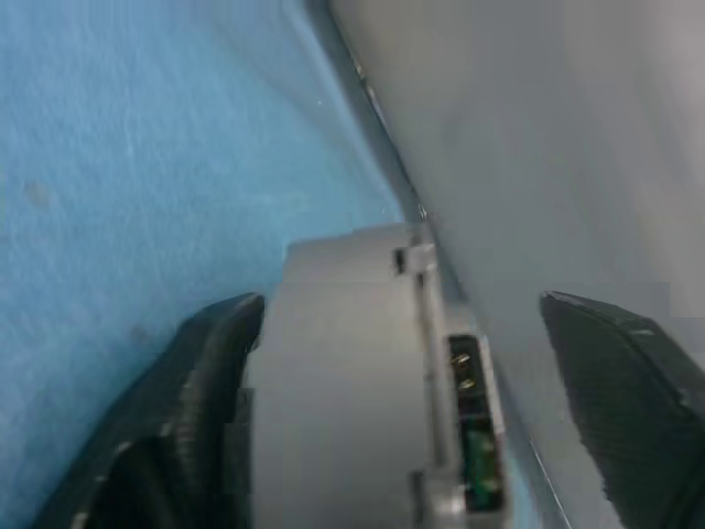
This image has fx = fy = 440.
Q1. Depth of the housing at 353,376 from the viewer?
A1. Its depth is about 67 mm.

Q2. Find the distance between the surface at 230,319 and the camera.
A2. Roughly 85 mm.

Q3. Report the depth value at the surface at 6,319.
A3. It's about 76 mm away.

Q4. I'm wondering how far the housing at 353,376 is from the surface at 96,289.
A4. Straight line: 65 mm.

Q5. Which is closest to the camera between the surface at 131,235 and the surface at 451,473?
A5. The surface at 451,473, I think.

